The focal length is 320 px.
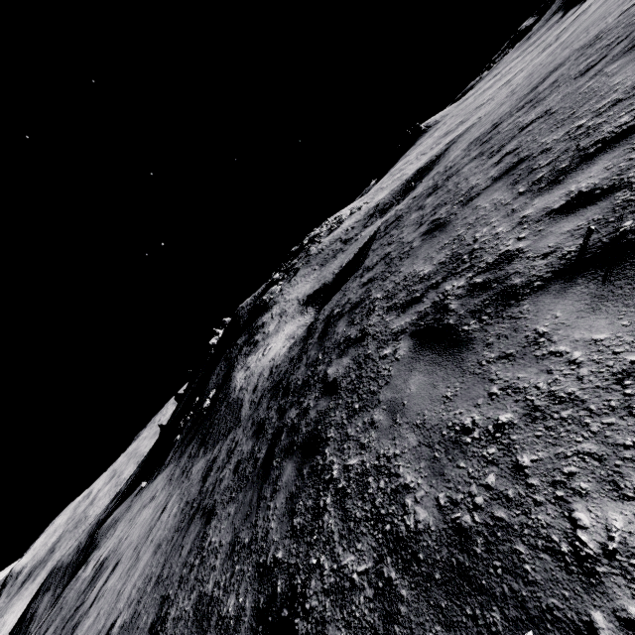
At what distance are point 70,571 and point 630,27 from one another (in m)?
77.5

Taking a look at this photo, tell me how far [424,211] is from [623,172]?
6.54m

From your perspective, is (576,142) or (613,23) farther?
(613,23)

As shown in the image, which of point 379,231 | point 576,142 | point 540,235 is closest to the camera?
point 540,235

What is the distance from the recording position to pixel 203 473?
11414 millimetres

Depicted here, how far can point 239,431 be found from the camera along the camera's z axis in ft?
36.2

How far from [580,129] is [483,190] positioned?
1.71 metres

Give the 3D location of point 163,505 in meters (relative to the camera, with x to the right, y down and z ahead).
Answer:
(-6.79, 8.27, 13.97)

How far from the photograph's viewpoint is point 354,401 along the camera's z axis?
4324mm

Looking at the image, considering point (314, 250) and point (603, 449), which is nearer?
point (603, 449)

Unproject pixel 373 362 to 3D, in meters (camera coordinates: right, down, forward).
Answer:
(0.81, 0.66, 4.61)

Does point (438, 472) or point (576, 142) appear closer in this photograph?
point (438, 472)

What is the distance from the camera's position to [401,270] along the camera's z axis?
6.88 meters

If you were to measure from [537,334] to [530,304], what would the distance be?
1.39ft

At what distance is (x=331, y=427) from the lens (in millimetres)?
4441

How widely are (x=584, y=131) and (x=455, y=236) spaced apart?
2036mm

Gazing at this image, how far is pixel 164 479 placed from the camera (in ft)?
67.7

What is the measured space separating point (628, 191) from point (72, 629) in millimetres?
17791

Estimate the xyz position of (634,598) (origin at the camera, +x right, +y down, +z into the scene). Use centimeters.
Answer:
(114, 101, 114)

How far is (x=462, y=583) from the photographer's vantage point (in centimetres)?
167

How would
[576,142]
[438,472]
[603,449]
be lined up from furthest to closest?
[576,142]
[438,472]
[603,449]

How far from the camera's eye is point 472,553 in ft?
5.66

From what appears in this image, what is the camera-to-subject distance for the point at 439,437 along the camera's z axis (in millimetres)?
2506
